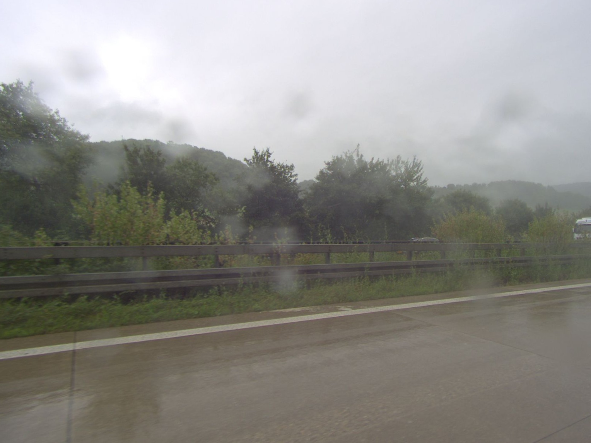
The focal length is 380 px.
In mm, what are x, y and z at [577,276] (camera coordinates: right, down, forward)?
(9446, 1776, 12877)

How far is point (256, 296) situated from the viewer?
723 centimetres

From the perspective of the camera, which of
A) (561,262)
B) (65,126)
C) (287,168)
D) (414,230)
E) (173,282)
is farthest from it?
(414,230)

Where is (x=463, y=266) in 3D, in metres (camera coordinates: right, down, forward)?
(4.56, 1.17, 10.36)

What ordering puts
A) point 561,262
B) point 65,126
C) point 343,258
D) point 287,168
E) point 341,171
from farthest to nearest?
point 341,171 → point 287,168 → point 65,126 → point 561,262 → point 343,258

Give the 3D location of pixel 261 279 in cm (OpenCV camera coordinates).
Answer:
(-66, 108, 735)

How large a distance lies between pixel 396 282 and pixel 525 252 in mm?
6624

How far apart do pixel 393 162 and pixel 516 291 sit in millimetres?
37916

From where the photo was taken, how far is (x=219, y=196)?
3119 centimetres

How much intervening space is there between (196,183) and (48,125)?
36.9 feet

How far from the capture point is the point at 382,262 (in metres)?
9.14

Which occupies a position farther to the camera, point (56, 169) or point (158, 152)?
point (158, 152)

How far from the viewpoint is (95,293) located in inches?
238

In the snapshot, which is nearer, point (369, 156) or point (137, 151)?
point (137, 151)

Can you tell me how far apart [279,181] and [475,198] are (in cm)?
2799

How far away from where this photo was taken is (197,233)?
29.4 ft

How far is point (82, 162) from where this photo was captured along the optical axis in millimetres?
27353

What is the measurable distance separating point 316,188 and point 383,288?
3075cm

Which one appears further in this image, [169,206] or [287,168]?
[287,168]

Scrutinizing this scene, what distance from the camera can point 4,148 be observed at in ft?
82.3

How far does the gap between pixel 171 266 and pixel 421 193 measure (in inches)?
1654

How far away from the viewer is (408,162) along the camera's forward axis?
153ft

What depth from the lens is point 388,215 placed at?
43.0 metres
